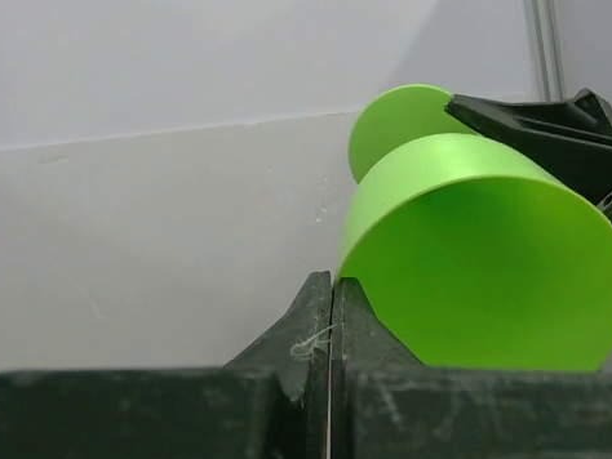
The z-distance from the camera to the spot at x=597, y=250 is 5.4in.
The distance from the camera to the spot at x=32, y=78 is 18.6in.
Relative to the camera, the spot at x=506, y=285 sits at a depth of 6.7in.
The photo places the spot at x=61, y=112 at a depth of 19.0in.
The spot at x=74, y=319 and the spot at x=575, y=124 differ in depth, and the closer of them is the spot at x=575, y=124.
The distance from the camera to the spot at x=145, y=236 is 20.3in.
